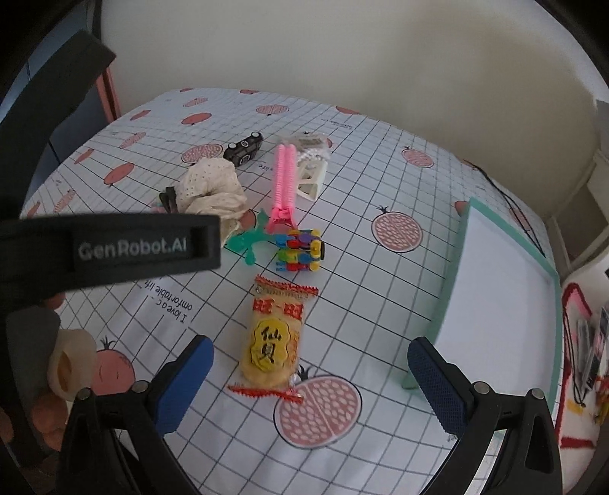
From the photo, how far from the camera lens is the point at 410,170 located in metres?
0.340

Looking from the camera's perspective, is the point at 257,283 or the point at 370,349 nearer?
the point at 370,349

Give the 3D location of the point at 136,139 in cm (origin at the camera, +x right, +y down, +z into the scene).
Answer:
(-39.5, -29.6, 36.7)

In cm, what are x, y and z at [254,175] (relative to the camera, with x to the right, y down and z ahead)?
(-7.4, -12.7, 29.7)

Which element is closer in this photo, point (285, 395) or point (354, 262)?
point (285, 395)

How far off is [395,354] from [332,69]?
2.125 ft

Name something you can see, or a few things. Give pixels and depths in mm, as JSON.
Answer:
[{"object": "small black toy car", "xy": [244, 150], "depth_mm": 291}, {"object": "teal tray", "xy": [499, 289], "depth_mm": 230}, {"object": "yellow snack packet", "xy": [274, 339], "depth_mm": 166}]

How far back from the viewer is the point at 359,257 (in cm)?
24.1

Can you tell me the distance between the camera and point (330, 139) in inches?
14.43

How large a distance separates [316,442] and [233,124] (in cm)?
51.0

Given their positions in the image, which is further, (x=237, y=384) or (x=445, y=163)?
(x=445, y=163)

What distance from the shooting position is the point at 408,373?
180mm

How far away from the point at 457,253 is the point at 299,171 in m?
0.214

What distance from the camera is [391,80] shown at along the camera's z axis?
407mm

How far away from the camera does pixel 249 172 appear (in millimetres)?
300

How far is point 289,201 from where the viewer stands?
9.15 inches

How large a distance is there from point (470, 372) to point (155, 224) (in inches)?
10.77

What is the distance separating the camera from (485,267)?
246 mm
